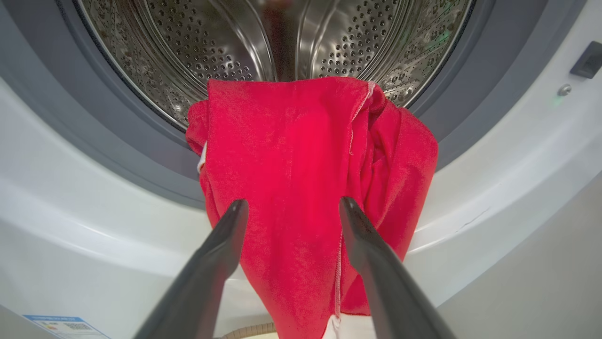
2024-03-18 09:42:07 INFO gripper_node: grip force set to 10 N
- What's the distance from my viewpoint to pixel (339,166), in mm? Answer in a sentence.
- The distance from the camera to pixel (339,166) is 175 mm.
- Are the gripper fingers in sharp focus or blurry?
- Blurry
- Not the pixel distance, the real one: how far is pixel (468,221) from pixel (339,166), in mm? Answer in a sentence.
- The estimated distance from pixel (339,166) to pixel (468,221) is 161 mm.
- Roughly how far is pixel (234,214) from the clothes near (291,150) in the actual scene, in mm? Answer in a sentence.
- Measured point to point, pixel (234,214) and the clothes near (291,150) are 104 mm apart.
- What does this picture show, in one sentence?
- It shows a gripper in front of a red cloth draped out of the open drum of a laundry machine.
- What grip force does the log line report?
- 10 N
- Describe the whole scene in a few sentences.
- A bright red piece of fabric hangs over the rim of an open front-loading laundry machine with a perforated metal drum. Two dark gripper fingers reach in from the bottom of the view, in front of the fabric. The machine's body is white with a grey ring around the opening, and a blue and white label is partly visible at the lower left.
